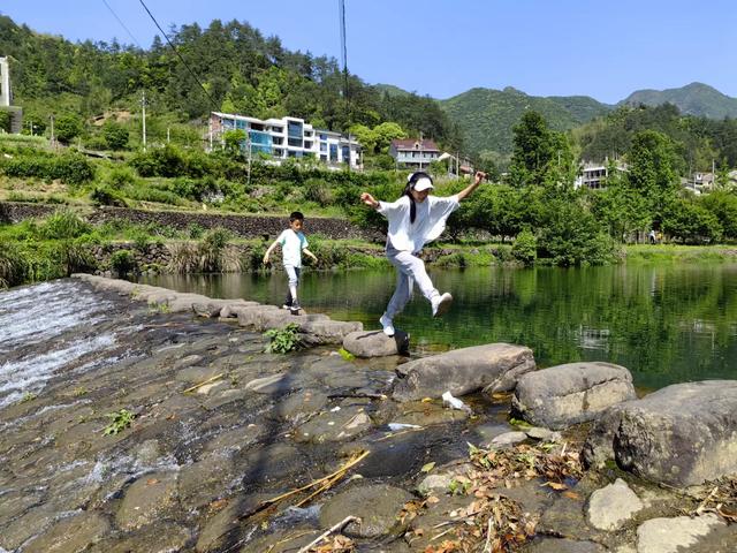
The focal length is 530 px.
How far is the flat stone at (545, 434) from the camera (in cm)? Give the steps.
Opposite edges: (525, 430), (561, 438)
True size ~ 26.4 cm
Size in pixels = sqrt((561 - 525)**2 + (438 - 430)**2) = 37 px
Depth = focal length * true size / size in pixels = 530 * 26.4 / 37 = 378.2 cm
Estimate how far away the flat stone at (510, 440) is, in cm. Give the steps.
Opposite edges: (488, 443), (527, 437)
True size ~ 28.0 cm
Size in pixels = sqrt((527 - 488)**2 + (443 - 437)**2) = 39 px
Depth = focal length * true size / size in pixels = 530 * 28.0 / 39 = 380.5 cm
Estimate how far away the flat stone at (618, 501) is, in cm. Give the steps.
Opposite edges: (589, 523), (632, 490)
True size ~ 28.6 cm
Size in pixels = sqrt((632 - 589)**2 + (523 - 490)**2) = 54 px
Depth = focal length * true size / size in pixels = 530 * 28.6 / 54 = 280.7 cm
